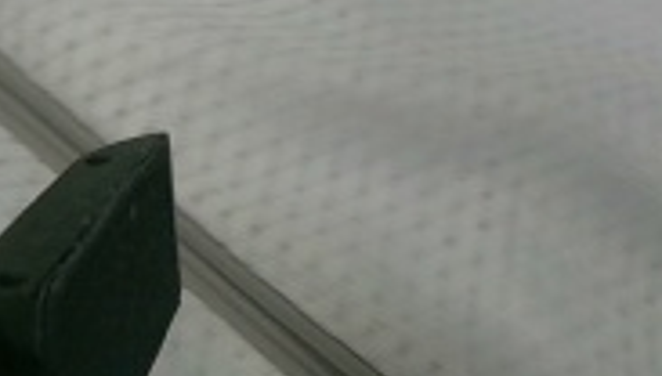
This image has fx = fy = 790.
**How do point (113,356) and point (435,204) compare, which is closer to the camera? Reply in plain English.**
Point (113,356) is the nearer one.

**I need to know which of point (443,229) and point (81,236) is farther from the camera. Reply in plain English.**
Point (443,229), I'd say.

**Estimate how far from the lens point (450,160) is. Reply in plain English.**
Its depth is about 0.166 m.

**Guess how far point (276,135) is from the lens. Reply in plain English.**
Looks like 0.163 m.

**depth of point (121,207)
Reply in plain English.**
Maybe 0.078 m.

